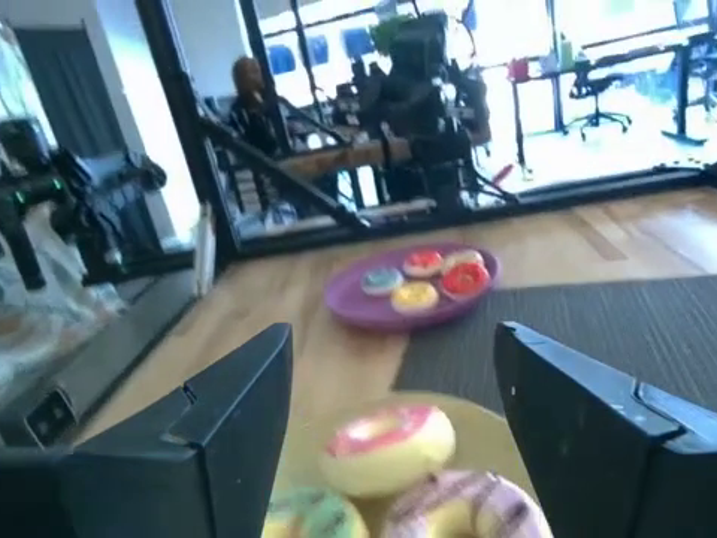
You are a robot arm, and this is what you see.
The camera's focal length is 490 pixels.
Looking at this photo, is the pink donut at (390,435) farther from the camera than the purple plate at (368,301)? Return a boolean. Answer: false
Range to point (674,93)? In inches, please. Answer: about 143.2 inches
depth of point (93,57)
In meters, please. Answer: about 3.333 meters
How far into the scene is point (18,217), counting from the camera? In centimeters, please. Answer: about 68.0 centimeters
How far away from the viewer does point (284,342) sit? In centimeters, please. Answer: about 9.5 centimeters
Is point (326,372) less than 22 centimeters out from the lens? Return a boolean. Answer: false
